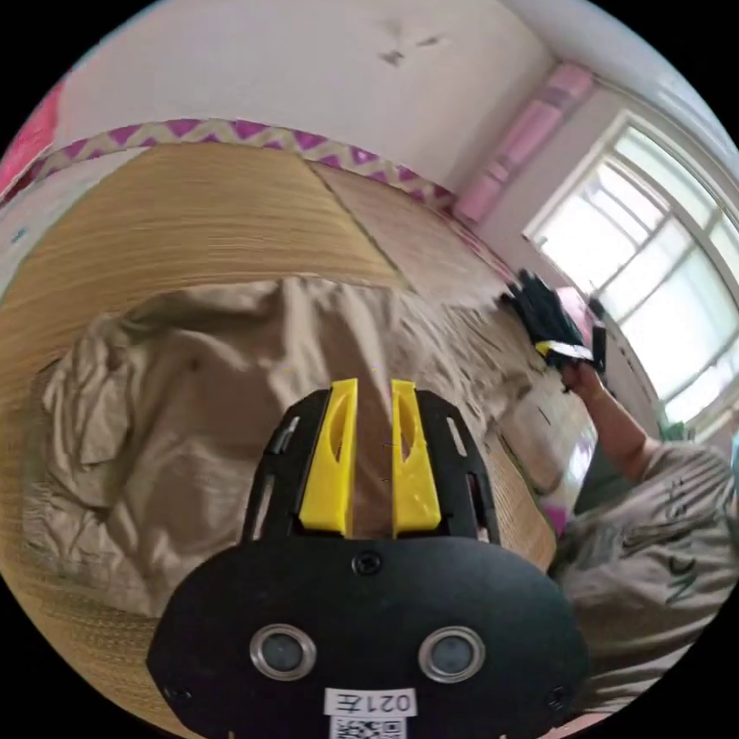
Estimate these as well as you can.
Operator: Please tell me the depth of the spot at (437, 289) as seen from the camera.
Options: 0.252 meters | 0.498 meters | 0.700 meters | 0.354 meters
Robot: 0.700 meters
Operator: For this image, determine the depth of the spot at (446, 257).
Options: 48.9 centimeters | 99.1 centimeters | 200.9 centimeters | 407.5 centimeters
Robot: 99.1 centimeters
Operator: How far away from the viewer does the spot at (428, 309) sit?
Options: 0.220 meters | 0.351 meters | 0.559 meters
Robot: 0.559 meters
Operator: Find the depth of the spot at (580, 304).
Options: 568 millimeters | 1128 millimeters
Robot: 1128 millimeters
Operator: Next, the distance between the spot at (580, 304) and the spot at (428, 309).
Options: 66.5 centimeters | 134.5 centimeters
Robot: 134.5 centimeters
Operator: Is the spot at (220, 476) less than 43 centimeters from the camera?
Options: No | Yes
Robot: Yes
